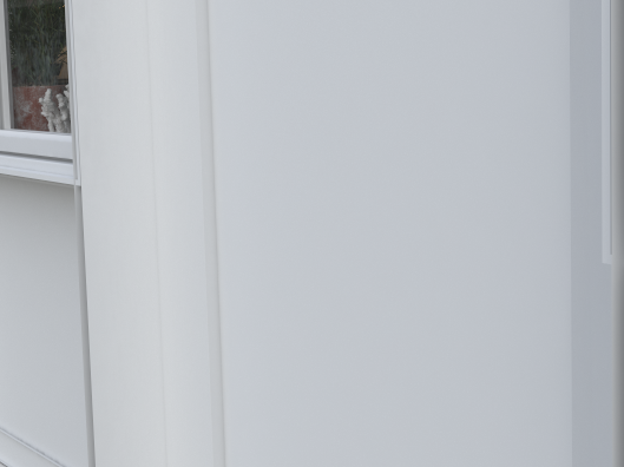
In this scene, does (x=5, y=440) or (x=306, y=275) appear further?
(x=5, y=440)

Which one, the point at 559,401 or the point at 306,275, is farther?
the point at 306,275

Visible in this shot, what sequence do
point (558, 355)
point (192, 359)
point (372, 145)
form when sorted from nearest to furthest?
1. point (558, 355)
2. point (372, 145)
3. point (192, 359)

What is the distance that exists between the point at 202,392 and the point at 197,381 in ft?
0.07

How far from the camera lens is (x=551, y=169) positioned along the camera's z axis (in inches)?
50.0

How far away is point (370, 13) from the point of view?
149 centimetres

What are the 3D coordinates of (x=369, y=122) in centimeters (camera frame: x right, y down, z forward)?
(8, -16, 152)

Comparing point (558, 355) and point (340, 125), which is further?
point (340, 125)

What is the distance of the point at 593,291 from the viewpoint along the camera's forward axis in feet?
3.96

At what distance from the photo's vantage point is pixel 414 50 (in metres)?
1.43

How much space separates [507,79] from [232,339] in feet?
2.57

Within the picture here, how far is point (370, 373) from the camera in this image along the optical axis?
5.21 feet

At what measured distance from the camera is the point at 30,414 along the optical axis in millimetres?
2607

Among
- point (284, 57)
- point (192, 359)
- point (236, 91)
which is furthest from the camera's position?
point (192, 359)

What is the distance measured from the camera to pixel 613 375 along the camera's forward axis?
3.37ft

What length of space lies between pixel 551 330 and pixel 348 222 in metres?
0.40

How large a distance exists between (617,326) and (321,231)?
68 cm

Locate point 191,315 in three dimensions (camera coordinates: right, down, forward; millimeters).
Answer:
(-216, 147, 1917)

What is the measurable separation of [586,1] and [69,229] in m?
1.46

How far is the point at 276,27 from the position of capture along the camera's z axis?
1661mm

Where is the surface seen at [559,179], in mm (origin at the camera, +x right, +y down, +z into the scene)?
(302, -65, 1262)

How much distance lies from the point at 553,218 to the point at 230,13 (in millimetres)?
736

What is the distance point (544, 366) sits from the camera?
1321 mm
